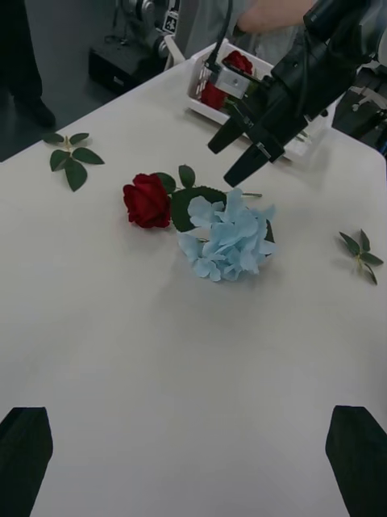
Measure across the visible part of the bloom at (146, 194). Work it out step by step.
Real span ≈ 8.6 cm
Opposite edges: (145, 174), (148, 227)
Span in pixels = √((148 − 145)² + (227 − 174)²) = 53 px
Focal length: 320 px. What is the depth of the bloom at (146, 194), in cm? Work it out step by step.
Depth = focal length × real span / span in pixels = 320 × 8.6 / 53 = 51.9 cm
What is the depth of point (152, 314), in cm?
43.7
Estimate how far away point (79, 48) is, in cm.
254.4
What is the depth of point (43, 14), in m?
2.724
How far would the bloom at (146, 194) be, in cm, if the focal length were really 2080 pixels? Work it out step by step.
Depth = focal length × real span / span in pixels = 2080 × 8.6 / 53 = 337.5 cm
